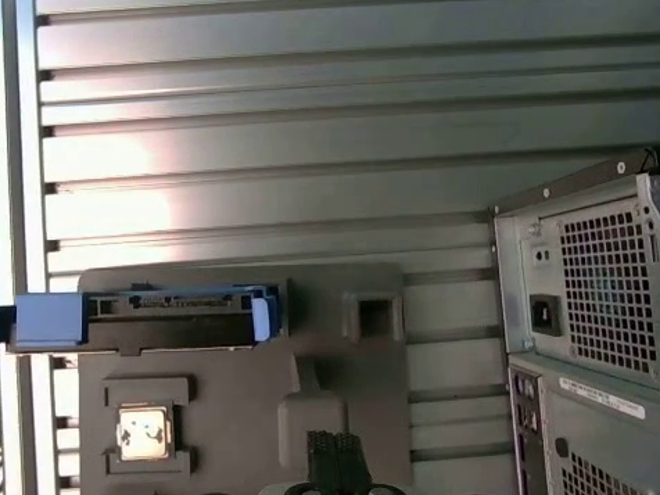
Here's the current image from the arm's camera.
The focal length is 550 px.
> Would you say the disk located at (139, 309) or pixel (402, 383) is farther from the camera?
pixel (402, 383)
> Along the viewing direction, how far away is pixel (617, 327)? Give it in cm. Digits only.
27.4
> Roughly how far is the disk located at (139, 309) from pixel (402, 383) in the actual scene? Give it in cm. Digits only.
21.0
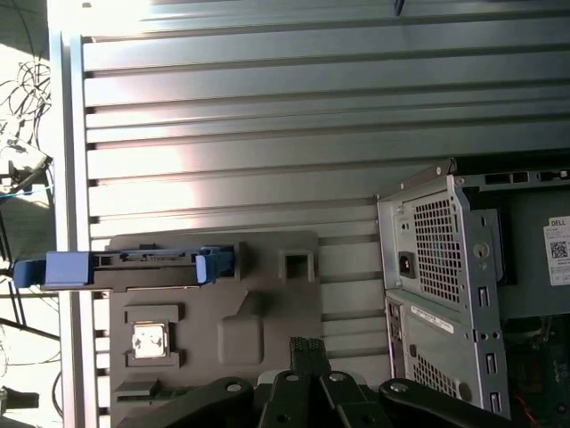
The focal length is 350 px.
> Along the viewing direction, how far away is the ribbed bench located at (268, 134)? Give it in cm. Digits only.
38.1
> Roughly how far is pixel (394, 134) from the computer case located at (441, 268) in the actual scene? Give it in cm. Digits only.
17.6
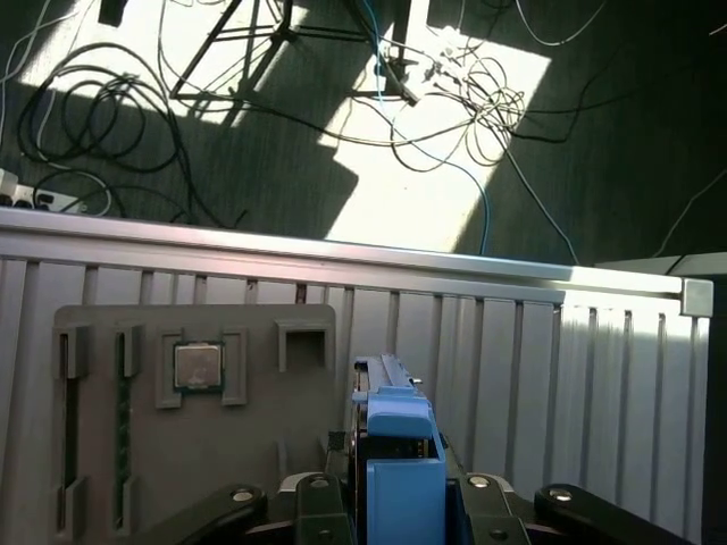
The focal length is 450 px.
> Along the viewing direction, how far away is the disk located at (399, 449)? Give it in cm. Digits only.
12.5
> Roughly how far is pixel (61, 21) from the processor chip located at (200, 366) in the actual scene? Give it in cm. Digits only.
122.6
